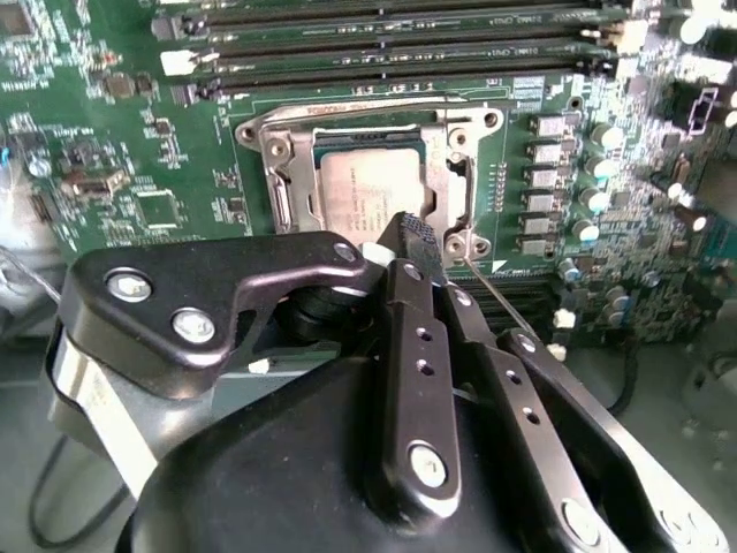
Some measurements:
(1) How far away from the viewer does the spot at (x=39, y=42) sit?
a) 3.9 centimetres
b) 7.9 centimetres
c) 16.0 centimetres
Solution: c) 16.0 centimetres
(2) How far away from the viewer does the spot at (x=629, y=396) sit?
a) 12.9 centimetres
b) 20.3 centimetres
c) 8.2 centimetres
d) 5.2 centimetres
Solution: b) 20.3 centimetres
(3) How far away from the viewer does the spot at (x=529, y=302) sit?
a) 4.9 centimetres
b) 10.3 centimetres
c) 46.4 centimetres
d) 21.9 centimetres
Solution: d) 21.9 centimetres
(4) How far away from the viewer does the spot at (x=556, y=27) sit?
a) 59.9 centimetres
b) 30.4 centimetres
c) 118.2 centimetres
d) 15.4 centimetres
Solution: d) 15.4 centimetres
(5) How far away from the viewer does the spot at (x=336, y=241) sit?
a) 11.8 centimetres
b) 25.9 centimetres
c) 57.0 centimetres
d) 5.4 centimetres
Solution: a) 11.8 centimetres
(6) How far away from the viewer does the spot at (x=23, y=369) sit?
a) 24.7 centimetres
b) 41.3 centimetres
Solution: a) 24.7 centimetres
